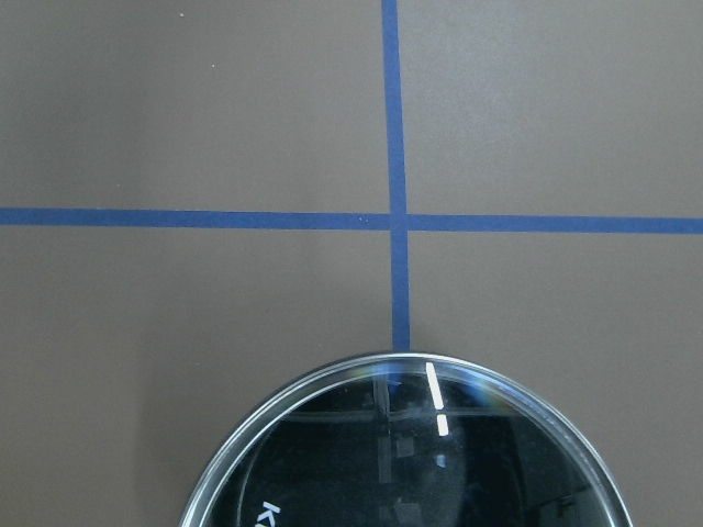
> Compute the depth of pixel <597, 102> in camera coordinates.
32.2 centimeters
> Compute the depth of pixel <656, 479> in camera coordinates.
28.4 centimeters
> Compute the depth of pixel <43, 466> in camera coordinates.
26.6 centimeters
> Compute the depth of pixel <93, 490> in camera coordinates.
26.5 centimeters
